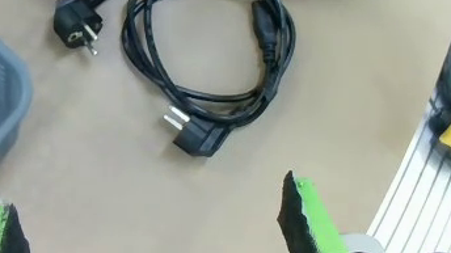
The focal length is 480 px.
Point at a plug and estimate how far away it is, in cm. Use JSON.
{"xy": [199, 136], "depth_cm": 37.4}
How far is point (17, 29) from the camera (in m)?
0.389
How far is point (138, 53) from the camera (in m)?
0.401
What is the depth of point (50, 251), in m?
0.353
